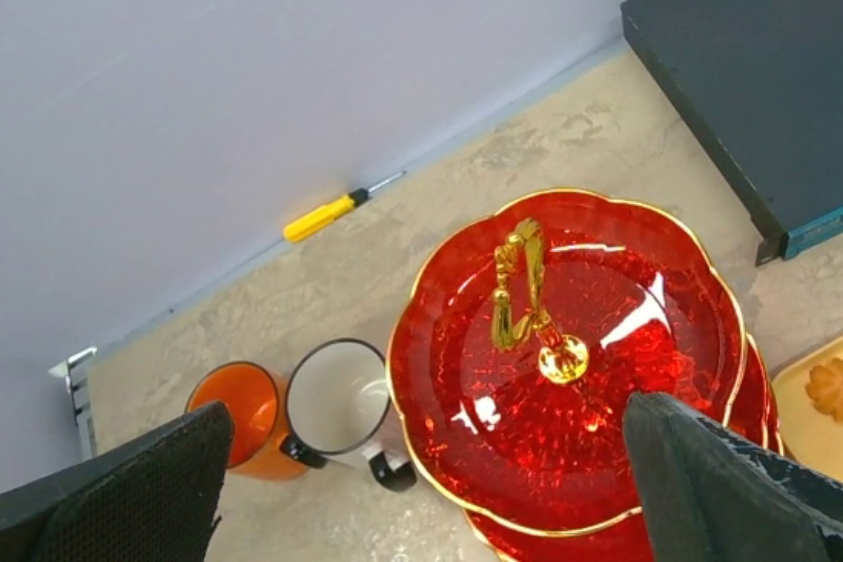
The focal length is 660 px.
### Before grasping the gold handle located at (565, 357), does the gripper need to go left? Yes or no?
No.

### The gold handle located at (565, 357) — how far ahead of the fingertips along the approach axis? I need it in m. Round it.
0.10

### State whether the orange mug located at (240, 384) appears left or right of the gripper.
left

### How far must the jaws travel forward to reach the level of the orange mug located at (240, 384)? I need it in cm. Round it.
23

